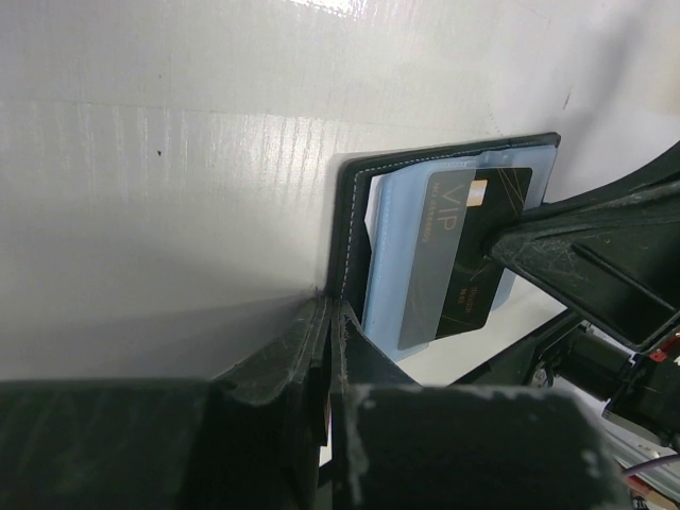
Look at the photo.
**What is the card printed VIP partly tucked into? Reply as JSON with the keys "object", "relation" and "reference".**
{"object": "card printed VIP", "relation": "partly in", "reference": "translucent bluish sleeve"}

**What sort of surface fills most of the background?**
It is a smooth, shiny, whitish surface with a few small marks.

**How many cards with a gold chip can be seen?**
Just one

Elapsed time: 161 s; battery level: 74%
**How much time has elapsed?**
The elapsed time is 161 seconds.

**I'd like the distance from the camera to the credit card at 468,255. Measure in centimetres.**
about 19.2 cm

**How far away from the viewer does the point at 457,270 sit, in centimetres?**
about 19.2 cm

